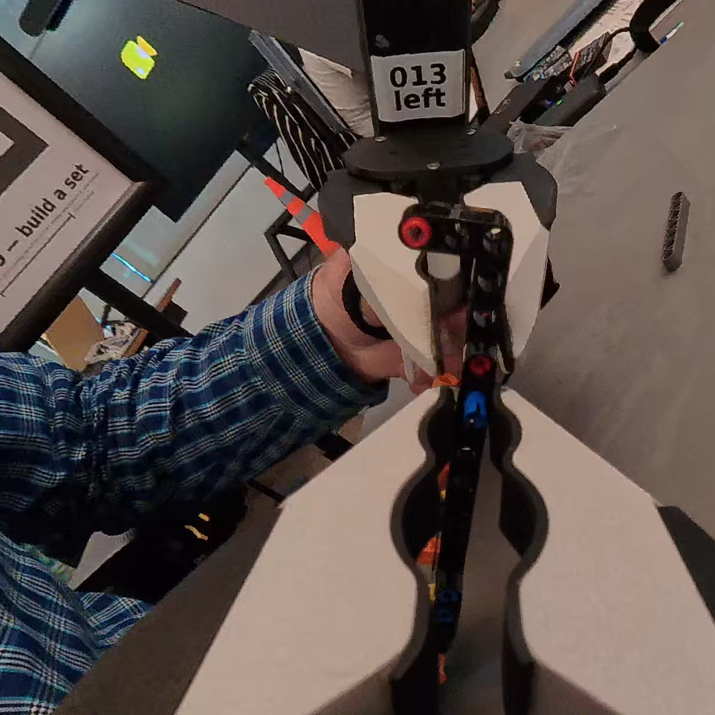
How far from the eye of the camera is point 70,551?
462 mm

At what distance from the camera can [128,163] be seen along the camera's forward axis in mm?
697

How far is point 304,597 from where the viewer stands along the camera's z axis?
0.077 meters

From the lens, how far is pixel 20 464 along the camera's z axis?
412 mm

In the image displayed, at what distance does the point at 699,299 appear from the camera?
261 mm

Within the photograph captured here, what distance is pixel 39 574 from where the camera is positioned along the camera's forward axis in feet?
1.067

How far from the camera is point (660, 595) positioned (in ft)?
0.226

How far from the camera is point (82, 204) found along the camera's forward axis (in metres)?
0.676

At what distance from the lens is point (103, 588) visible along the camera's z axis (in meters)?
0.523
